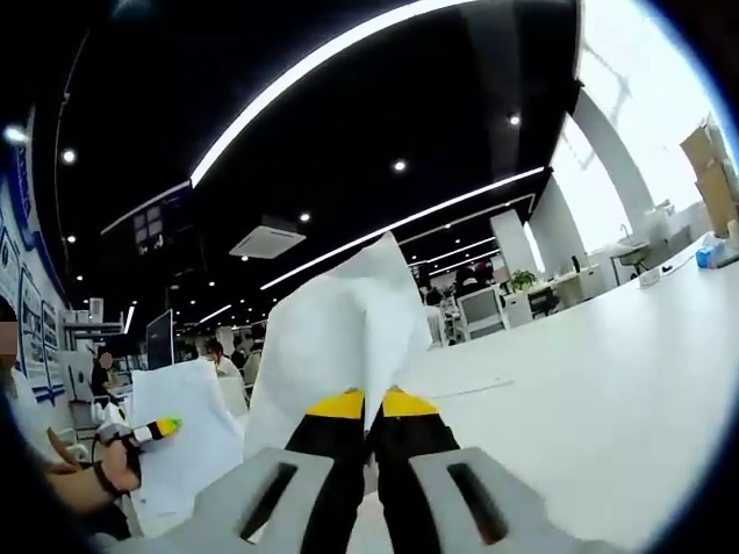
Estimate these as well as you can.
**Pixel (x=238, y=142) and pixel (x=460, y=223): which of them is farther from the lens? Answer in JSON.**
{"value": "pixel (x=460, y=223)"}

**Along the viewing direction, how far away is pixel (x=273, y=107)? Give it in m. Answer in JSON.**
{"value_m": 1.72}

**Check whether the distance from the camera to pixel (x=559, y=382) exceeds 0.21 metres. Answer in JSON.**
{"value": true}

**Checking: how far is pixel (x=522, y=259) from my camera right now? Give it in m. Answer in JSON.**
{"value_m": 4.98}

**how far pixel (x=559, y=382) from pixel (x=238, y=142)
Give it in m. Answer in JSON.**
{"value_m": 2.80}

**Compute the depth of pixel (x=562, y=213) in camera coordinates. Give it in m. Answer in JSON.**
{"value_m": 3.57}

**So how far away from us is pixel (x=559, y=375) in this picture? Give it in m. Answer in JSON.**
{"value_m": 0.32}

